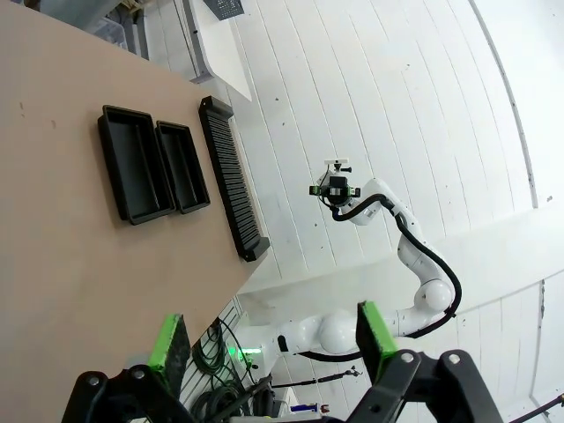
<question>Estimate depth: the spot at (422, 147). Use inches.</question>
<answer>About 73.0 inches from the camera.</answer>
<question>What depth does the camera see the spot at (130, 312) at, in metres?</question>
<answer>About 0.409 metres.</answer>
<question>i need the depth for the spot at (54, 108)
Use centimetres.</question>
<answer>Approximately 33.6 centimetres.</answer>
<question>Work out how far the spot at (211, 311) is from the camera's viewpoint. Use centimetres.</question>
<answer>64.0 centimetres or so.</answer>
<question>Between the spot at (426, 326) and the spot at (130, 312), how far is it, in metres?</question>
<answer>My estimate is 0.860 metres.</answer>
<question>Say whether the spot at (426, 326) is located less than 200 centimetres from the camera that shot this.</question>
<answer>Yes</answer>
